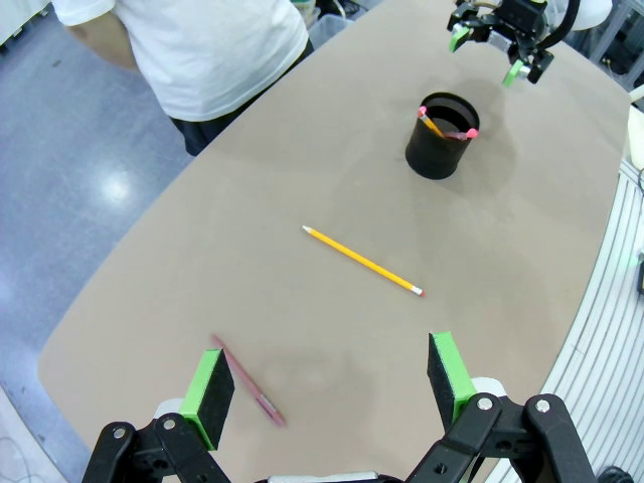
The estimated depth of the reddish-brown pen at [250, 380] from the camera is 42.5 cm.
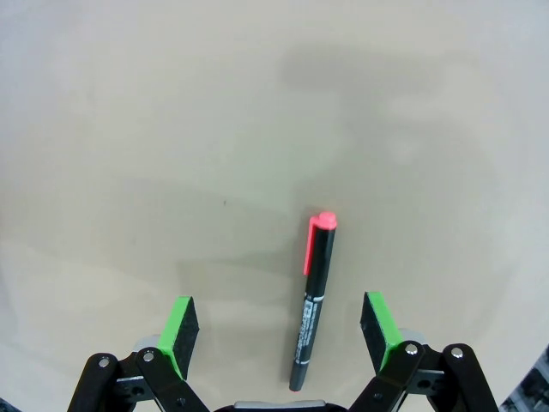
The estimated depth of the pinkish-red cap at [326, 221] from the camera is 15.5 cm.
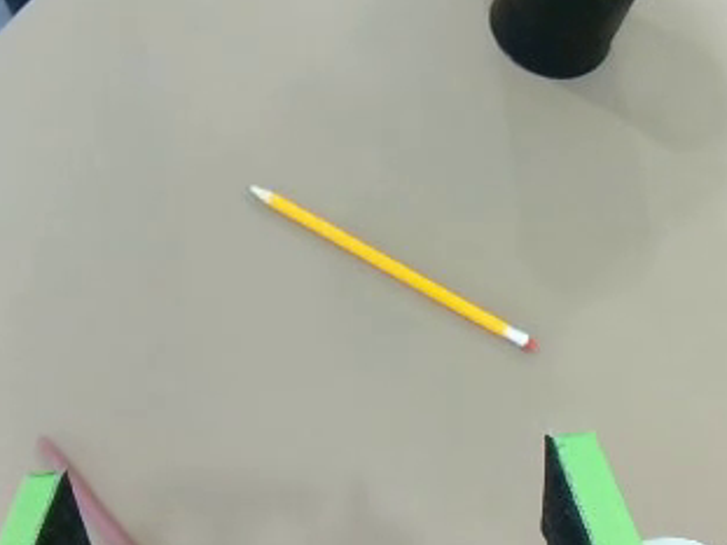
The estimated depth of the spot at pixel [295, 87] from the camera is 51.1 cm.
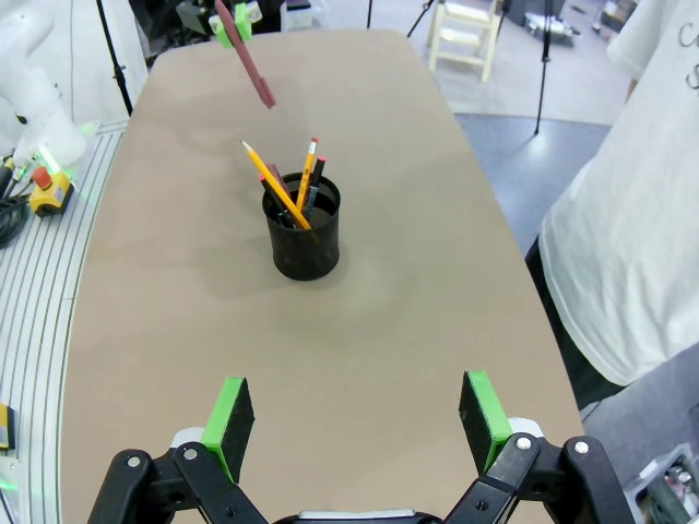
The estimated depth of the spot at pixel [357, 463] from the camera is 36.4 cm.
